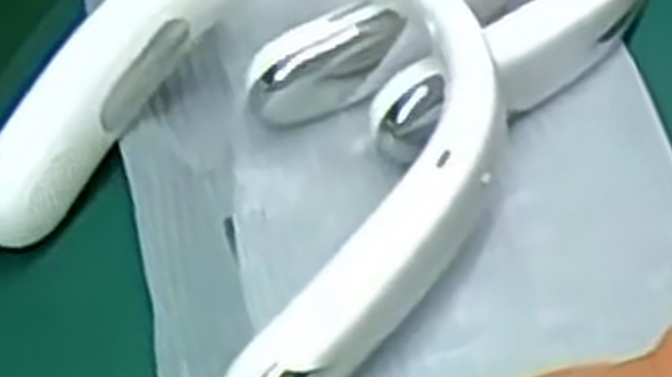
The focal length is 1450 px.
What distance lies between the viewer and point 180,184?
2.178 feet

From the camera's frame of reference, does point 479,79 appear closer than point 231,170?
Yes

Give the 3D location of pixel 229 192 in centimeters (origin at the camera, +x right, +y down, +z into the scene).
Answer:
(-4.9, 0.2, 66.9)

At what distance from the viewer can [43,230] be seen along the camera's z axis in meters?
0.64

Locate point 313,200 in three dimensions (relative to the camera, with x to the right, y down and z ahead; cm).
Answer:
(-1.0, 0.6, 67.4)

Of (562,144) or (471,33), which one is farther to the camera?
(562,144)

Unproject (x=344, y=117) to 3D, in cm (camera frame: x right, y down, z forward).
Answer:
(0.4, -3.4, 69.6)

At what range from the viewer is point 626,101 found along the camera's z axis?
70.8cm

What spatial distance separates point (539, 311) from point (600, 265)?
36 millimetres

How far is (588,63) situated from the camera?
713mm

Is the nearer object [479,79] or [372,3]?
[479,79]

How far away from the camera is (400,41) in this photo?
0.68 metres

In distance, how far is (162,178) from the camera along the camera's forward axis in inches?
26.16

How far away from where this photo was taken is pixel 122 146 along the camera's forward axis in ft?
2.19

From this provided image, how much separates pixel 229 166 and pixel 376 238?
12.9 cm

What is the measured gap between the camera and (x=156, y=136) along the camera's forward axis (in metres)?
0.68

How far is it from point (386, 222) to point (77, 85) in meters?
0.16

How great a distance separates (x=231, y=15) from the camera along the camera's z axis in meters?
0.71

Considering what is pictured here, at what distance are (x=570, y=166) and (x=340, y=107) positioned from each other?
111 mm

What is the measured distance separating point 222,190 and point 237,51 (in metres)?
0.09

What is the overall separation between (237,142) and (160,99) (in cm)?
4.5
